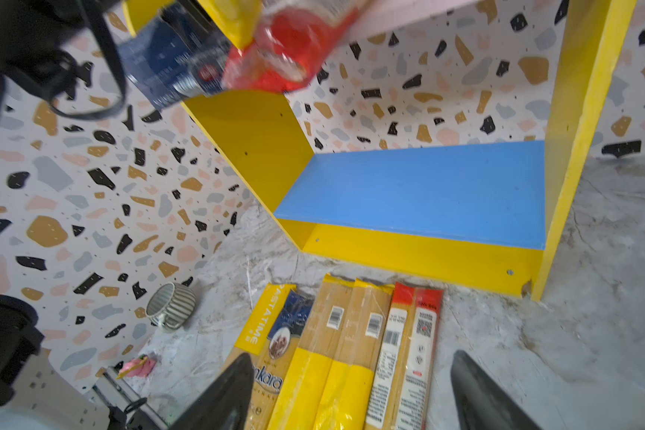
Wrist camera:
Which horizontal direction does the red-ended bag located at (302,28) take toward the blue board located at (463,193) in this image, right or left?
Right
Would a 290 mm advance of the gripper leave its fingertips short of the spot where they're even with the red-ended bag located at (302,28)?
Nope
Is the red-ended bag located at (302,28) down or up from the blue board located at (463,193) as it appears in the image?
Up
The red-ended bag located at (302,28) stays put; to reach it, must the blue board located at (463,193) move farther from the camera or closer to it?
Closer
